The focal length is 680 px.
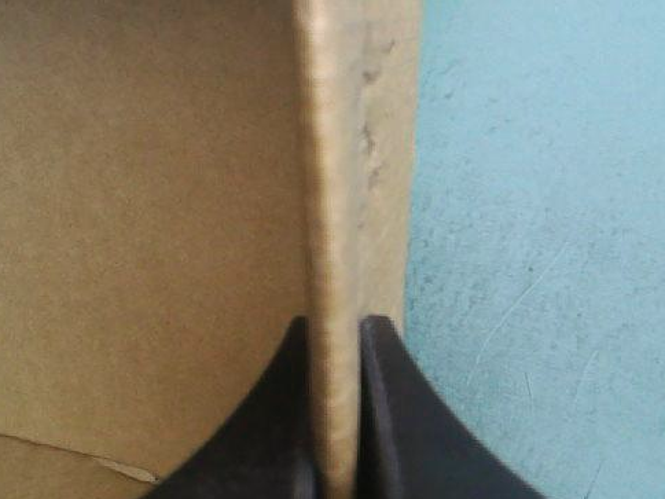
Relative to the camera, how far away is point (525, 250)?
356 mm

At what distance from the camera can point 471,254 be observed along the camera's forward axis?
358 millimetres

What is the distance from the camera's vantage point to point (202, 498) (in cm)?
7.0

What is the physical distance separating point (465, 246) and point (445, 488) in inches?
11.54

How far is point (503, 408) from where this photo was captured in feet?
1.115

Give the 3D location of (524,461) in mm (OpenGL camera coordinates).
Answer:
(91, -99, -334)

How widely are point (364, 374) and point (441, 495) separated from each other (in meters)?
0.029

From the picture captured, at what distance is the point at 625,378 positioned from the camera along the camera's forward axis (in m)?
0.339

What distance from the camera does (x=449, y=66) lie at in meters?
0.382

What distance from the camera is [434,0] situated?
39.2cm

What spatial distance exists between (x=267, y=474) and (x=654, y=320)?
1.042ft

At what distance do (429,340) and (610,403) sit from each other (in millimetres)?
90

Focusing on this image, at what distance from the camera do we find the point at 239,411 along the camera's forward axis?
8.9cm

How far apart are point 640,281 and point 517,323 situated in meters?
0.066

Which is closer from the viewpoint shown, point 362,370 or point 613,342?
point 362,370

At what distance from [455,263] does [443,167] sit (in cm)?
5.4

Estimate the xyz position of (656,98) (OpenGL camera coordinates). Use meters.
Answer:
(0.178, 0.083, -0.370)

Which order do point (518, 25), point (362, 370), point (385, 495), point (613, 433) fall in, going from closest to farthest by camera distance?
point (385, 495)
point (362, 370)
point (613, 433)
point (518, 25)

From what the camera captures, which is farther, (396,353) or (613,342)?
(613,342)

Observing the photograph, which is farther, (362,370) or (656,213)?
(656,213)

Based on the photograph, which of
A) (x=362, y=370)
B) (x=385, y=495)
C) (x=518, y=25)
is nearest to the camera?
(x=385, y=495)

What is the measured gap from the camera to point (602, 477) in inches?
13.01

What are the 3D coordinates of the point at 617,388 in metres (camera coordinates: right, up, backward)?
(0.138, -0.067, -0.339)
